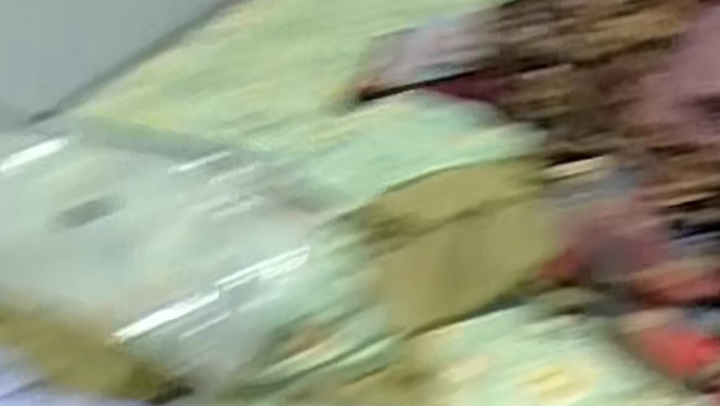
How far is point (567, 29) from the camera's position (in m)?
1.005

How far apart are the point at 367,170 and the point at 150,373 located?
0.977ft

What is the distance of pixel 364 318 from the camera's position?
80.6 centimetres

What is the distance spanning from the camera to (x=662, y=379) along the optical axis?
0.807m

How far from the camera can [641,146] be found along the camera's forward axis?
0.931 meters

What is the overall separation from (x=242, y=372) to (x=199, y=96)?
630 mm

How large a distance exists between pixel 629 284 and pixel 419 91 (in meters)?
0.360

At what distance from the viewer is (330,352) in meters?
0.777

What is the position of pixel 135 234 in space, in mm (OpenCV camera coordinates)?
(-174, 25, 803)

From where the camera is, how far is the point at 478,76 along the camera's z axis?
1081 millimetres

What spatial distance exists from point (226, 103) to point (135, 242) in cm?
53.0

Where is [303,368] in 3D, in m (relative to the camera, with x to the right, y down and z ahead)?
(-0.042, 0.124, 0.770)

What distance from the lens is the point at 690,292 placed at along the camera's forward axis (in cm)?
84.0

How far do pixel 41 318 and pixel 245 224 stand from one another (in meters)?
0.181

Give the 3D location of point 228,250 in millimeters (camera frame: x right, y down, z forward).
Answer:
(-104, 37, 817)

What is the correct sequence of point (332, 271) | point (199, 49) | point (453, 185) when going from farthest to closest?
point (199, 49) → point (453, 185) → point (332, 271)

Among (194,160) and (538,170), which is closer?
(194,160)

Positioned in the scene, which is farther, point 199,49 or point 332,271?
point 199,49

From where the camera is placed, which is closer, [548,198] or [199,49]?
[548,198]

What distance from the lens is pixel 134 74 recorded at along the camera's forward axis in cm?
130.3

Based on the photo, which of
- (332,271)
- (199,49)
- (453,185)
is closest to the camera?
(332,271)

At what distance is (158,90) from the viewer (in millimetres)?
1305

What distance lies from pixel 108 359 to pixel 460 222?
1.096 feet
